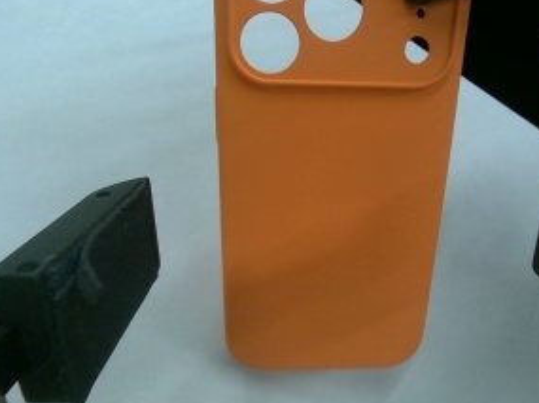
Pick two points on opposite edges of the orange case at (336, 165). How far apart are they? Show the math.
Actual span ≈ 7.2 cm
Edge pixels: (220, 165), (447, 165)
Apparent span = 447 − 220 = 227 px
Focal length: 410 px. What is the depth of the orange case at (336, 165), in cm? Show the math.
Distance from the camera = focal length × actual span / apparent span = 410 × 7.2 / 227 = 13.0 cm
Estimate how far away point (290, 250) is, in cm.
13.5
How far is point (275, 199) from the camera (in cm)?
12.9
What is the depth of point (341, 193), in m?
0.130
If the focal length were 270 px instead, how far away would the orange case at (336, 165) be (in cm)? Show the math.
Distance from the camera = focal length × actual span / apparent span = 270 × 7.2 / 227 = 8.6 cm
